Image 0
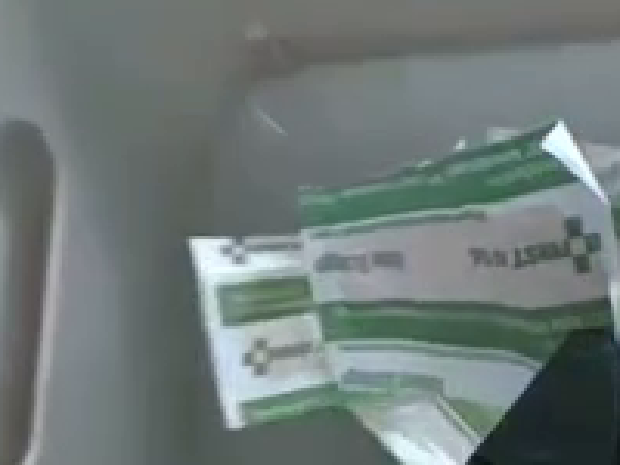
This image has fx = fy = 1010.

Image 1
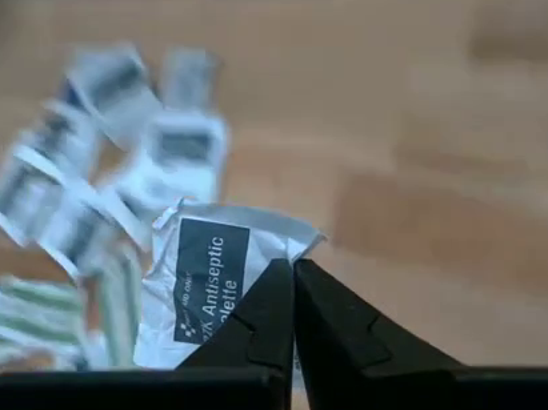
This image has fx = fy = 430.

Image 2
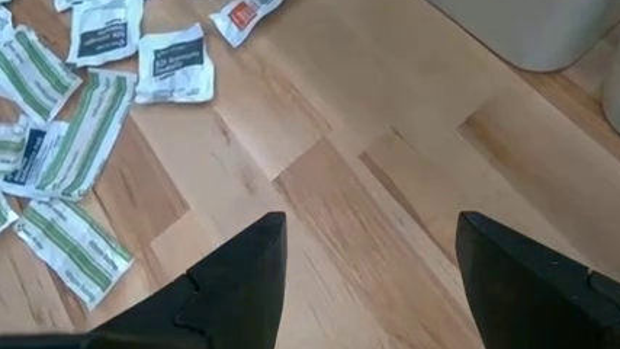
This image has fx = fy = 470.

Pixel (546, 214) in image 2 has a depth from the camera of 0.213 meters.
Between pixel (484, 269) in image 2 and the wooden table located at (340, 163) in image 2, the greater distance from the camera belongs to the wooden table located at (340, 163) in image 2.
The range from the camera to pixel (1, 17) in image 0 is 0.169 meters.
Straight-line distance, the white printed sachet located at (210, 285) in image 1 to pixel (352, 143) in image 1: 0.122 meters.
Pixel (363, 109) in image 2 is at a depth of 0.253 meters.
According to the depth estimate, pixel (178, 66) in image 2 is 0.291 meters from the camera.
